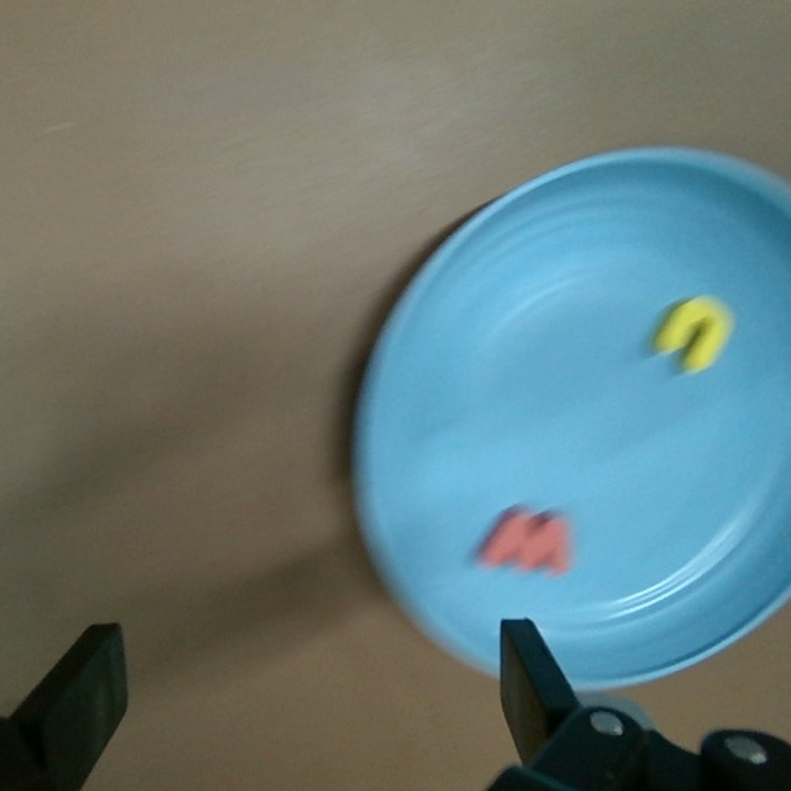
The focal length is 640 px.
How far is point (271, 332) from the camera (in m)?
0.223
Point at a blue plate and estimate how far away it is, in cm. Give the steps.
Position in the image: (523, 388)
Edge pixels: (608, 155), (623, 684)
Apparent span = √((623 − 608)² + (684 − 155)²) = 529 px
Real span ≈ 19.4 cm
Depth = focal length × real span ÷ apparent span = 640 × 19.4 ÷ 529 = 23.5 cm
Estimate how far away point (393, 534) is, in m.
0.225
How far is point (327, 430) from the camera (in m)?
0.233
